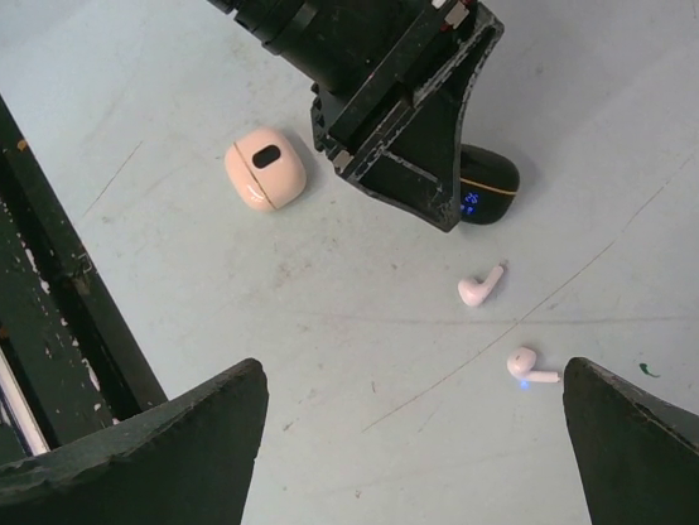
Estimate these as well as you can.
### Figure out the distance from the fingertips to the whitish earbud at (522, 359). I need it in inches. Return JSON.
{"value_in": 7.0}

